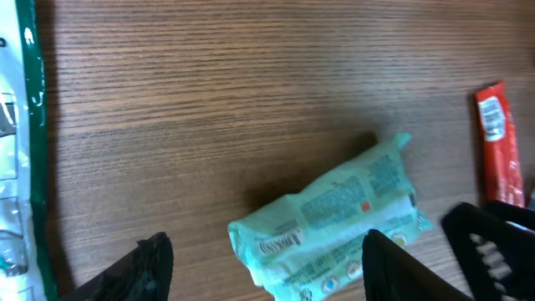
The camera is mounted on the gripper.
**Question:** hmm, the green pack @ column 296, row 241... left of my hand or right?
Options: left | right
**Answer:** right

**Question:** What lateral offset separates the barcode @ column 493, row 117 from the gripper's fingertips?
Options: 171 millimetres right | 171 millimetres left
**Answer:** 171 millimetres right

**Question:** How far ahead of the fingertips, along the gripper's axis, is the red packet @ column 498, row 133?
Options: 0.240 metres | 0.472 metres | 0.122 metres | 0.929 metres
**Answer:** 0.122 metres

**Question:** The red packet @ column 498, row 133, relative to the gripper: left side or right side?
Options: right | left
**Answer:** right

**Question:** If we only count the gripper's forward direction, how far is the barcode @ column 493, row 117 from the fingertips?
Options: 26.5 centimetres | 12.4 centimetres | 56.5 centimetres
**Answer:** 12.4 centimetres

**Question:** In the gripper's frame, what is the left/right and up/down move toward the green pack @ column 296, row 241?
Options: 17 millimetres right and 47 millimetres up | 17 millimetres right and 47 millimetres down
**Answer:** 17 millimetres right and 47 millimetres down

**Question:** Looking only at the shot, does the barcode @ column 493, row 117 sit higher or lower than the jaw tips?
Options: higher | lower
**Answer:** higher

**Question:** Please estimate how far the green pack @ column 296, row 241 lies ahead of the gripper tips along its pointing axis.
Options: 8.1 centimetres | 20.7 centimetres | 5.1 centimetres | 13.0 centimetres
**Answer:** 5.1 centimetres

